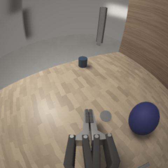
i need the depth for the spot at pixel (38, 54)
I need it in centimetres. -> It's 189.2 centimetres away.
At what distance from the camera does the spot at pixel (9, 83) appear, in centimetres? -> Estimated at 102.8 centimetres.
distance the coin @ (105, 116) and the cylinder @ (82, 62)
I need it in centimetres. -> Straight line: 17.4 centimetres.
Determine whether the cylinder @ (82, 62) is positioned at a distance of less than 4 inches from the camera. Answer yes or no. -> No
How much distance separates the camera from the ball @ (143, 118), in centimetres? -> Somewhere near 8.4 centimetres.
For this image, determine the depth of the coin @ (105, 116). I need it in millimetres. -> Its depth is about 143 millimetres.
